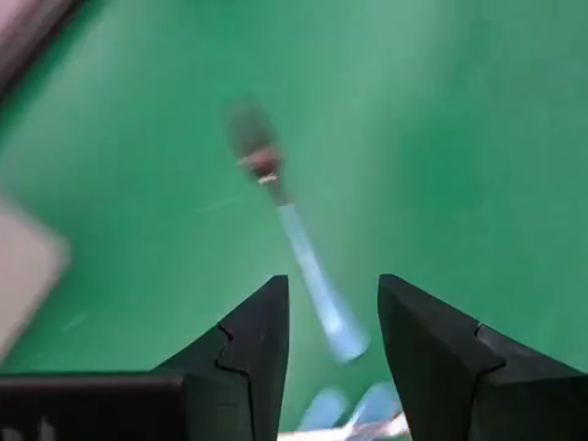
Which has the larger distance to the camera, the point at 151,39 or the point at 377,154?

the point at 151,39

Which has the larger distance to the camera, the point at 43,184 or the point at 202,303?

the point at 43,184

Is the point at 464,175 or the point at 532,304 the nearer one?

the point at 532,304

Where along the depth axis is the point at 241,181, counting from the camera? No need to be exact. Write numbers in words.

thirty centimetres

How long would a straight line from the point at 464,175 to the point at 43,184 be? No need to be exact. Write numbers in words.

thirty-two centimetres

Not the pixel distance, the real one: how far is the point at 532,304 from the point at 202,303? No need to be exact. Write numbers in words.

twenty-one centimetres

Calculate the distance from the point at 377,154 to the point at 241,181. No need to be exact. Write numbers in words.

ten centimetres

